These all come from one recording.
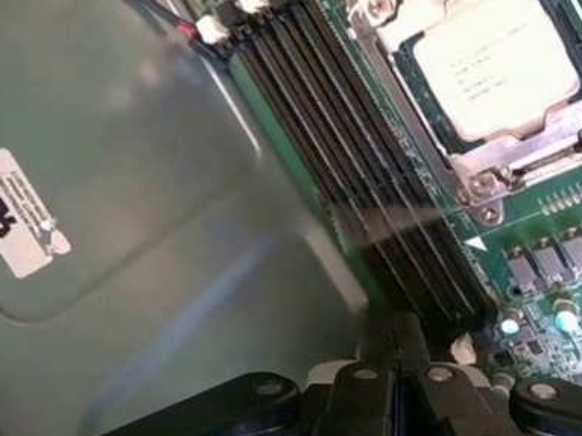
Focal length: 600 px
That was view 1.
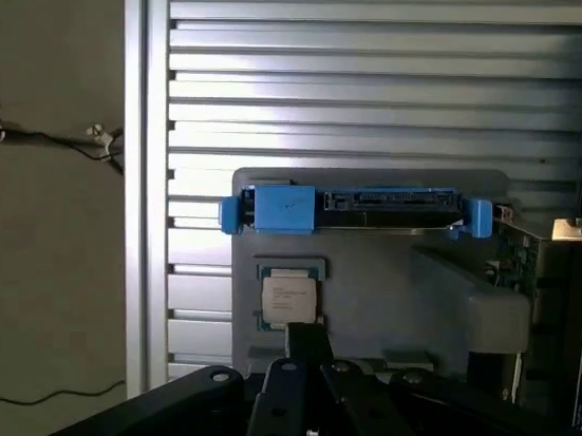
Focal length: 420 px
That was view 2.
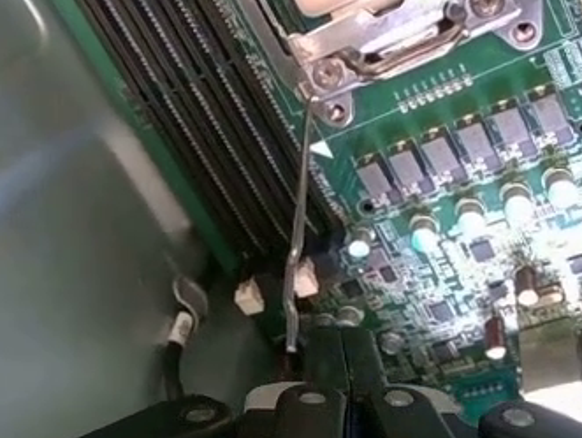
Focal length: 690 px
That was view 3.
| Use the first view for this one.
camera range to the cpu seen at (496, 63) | 18.1 cm |
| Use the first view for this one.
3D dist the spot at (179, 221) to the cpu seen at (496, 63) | 11.2 cm |
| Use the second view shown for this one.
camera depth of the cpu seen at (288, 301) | 31.9 cm |
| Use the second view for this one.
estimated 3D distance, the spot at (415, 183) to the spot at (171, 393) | 27.3 cm |
